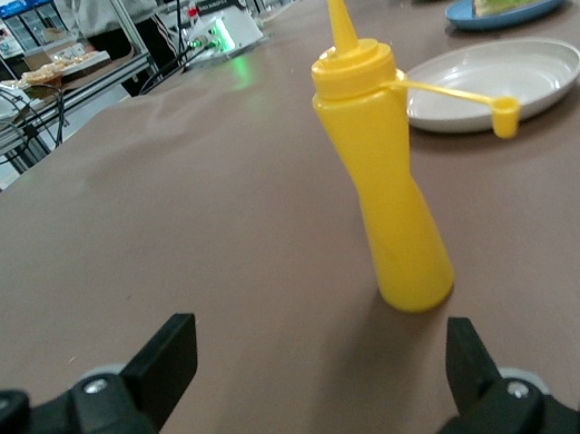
(1) can u tell if the bottle at column 362, row 111 is left or right of gripper
Solution: Easy: right.
(2) How much more forward travel do the fingers need to be level with the cream plate at column 530, row 69, in millimetres?
Solution: 322 millimeters or so.
(3) How far away along the pointing direction is the bottle at column 362, row 111 from the gripper fingertips, in millimetres?
Solution: 31 millimeters or so.
(4) tell me up or down in the wrist image to point at the cream plate at column 530, row 69
Solution: I'd say up.
(5) The gripper needs to line up with the cream plate at column 530, row 69; what side-to-side move does that take, in millimetres?
Solution: 208 millimeters to the right, approximately.
